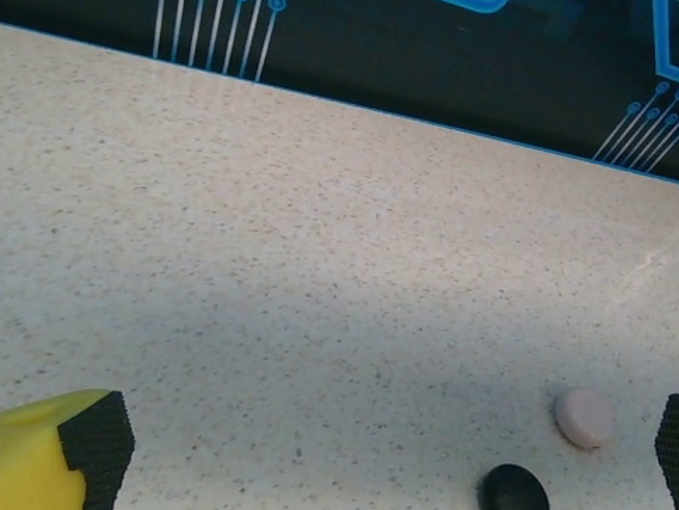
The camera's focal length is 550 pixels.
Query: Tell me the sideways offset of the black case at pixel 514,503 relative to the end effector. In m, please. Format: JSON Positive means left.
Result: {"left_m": -0.08}
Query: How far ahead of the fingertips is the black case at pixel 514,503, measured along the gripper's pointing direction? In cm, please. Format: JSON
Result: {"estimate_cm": 17}
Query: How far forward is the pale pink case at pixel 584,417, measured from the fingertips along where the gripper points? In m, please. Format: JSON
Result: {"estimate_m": 0.25}
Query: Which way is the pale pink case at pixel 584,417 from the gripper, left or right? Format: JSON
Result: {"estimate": "right"}
